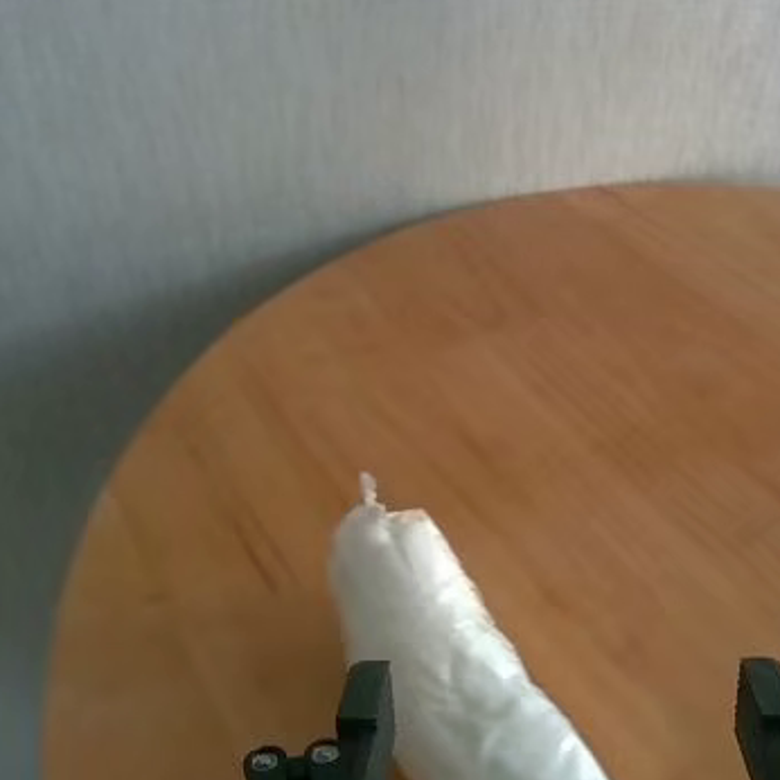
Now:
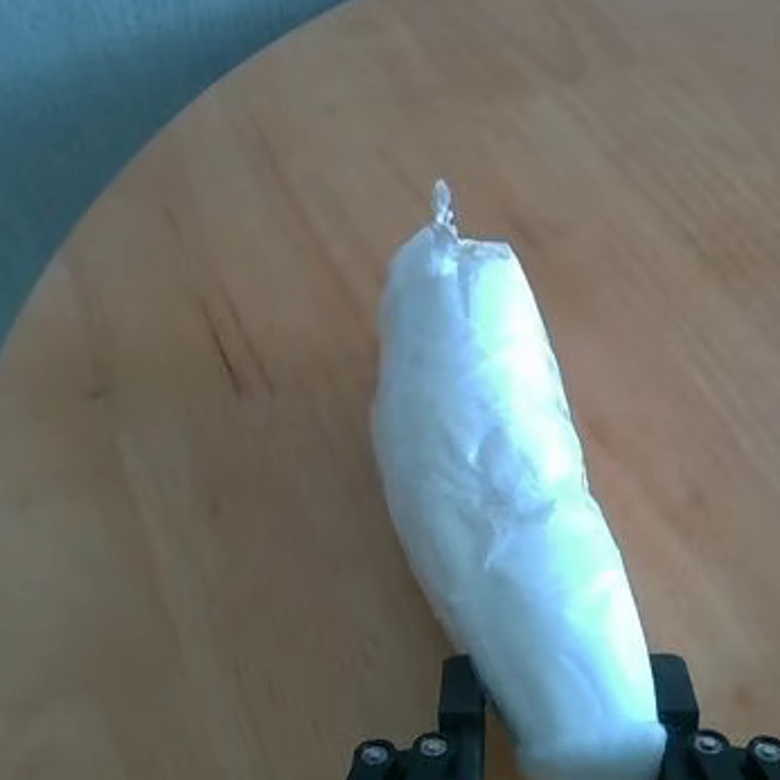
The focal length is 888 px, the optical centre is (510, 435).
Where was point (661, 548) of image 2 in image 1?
[610, 682]
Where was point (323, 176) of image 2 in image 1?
[314, 414]
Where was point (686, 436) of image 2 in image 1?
[617, 597]
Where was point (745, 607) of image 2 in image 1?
[675, 719]
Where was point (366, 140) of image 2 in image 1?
[344, 383]
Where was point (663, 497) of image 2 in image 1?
[606, 643]
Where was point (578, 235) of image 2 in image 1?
[518, 450]
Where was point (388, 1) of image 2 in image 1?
[346, 270]
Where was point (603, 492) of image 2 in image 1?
[562, 651]
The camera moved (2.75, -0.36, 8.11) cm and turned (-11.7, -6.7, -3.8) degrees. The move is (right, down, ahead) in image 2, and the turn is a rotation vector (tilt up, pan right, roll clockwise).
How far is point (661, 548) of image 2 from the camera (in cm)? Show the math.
In image 1: (610, 682)
Lens distortion: small
Corrected for the turn = (610, 682) rotated by (11.7, 6.7, 3.8) degrees = (701, 507)
Shift in y = 507 - 548 = -41 px
Pixels from centre = 507 - 435 = 72 px
Depth = (focal length × move down - pixels from centre × move ahead) / shift = (888 × (-0.36) - 72 × 8.11) / (-41) = (-319.68 - 583.92) / (-41) = -903.6 / (-41) = 22.0 cm
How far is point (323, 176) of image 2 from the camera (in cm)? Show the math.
In image 1: (314, 414)
Lens distortion: small
Corrected for the turn = (314, 414) rotated by (11.7, 6.7, 3.8) degrees = (425, 221)
Shift in x = 425 - 323 = 102 px
Pixels from centre = 425 - 510 = -85 px
Depth = (focal length × move right - pixels from centre × move ahead) / shift = (888 × 2.75 - (-85) × 8.11) / 102 = (2442 - (-689.35)) / 102 = 3131.35 / 102 = 30.7 cm
